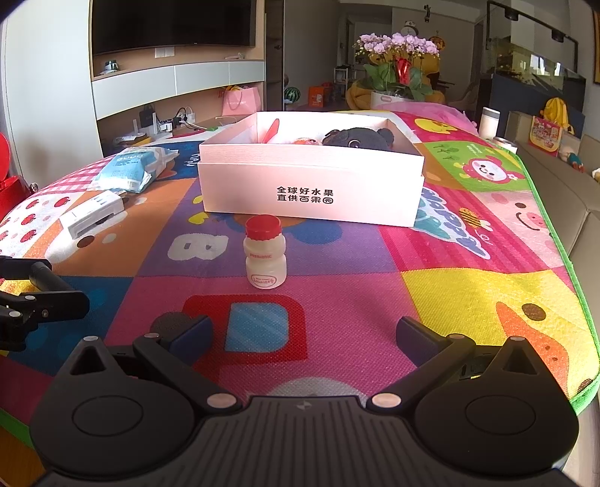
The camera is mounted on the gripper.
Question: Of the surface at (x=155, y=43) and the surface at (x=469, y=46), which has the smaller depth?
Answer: the surface at (x=155, y=43)

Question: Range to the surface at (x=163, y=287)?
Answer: 18.1 cm

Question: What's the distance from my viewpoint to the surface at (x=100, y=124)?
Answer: 103.8 cm

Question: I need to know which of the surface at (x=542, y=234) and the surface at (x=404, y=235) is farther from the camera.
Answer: the surface at (x=542, y=234)

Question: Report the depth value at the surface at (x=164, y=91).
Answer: 124.0 cm

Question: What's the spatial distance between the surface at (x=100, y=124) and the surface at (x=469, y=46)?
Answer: 577.4 cm

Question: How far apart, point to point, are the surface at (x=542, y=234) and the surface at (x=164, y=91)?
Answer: 172.1 cm

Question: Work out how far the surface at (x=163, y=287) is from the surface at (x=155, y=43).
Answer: 175.2 cm

